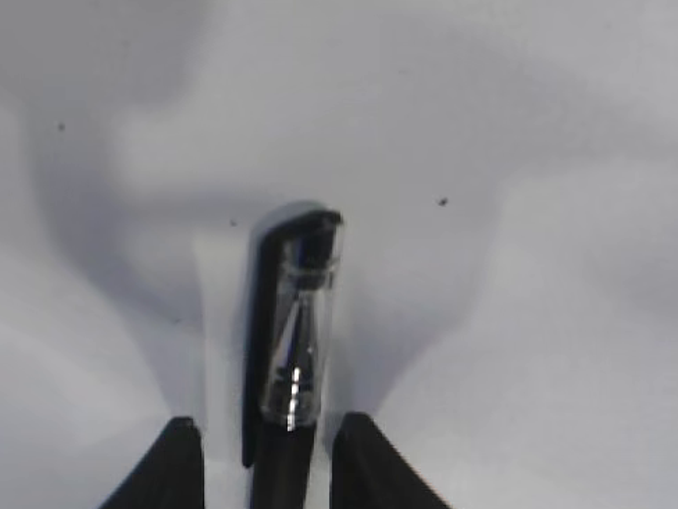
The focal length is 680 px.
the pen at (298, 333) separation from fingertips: 22 millimeters
